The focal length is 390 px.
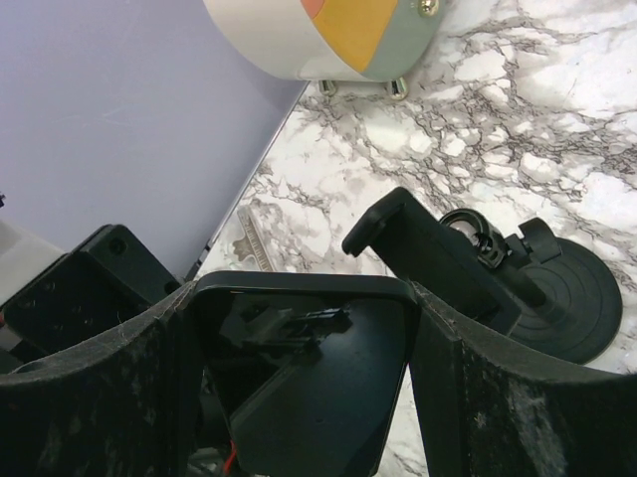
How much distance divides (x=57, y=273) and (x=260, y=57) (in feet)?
1.24

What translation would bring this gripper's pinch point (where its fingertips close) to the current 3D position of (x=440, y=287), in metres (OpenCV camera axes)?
(0.056, 0.000, 0.016)

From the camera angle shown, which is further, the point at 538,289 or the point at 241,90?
the point at 241,90

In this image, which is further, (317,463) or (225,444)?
(225,444)

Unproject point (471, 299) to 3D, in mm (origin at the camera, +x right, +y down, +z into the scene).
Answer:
(61, 24, 159)

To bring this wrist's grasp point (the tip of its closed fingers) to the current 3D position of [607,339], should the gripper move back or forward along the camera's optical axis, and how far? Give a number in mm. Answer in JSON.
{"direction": "forward", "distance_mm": 133}

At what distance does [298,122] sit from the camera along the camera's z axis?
601mm

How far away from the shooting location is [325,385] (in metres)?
0.14

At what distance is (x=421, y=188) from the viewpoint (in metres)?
0.43

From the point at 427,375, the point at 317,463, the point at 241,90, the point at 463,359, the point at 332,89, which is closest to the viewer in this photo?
the point at 463,359

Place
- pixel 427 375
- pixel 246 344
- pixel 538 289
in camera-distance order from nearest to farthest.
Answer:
pixel 427 375
pixel 246 344
pixel 538 289

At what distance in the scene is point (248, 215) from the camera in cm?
59.9

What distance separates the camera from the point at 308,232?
519 mm

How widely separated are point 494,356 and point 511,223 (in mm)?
321

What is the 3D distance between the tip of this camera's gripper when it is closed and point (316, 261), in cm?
34.6

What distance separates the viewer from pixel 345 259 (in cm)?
46.8

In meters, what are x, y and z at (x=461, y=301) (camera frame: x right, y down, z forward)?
(0.058, 0.025, 0.162)

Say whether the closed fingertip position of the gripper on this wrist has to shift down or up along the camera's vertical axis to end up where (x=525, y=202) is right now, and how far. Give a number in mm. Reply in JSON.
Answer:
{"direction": "up", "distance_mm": 56}

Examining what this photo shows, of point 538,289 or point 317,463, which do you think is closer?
point 317,463

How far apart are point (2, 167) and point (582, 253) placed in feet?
2.10

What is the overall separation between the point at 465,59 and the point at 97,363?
0.49 m

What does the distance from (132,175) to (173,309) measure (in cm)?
53.6

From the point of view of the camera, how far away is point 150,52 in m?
0.52

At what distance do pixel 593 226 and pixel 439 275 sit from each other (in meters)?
0.24

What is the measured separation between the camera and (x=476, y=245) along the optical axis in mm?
179

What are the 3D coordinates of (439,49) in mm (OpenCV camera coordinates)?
(144, -235, 474)

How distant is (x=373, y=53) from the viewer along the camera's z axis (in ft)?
1.32
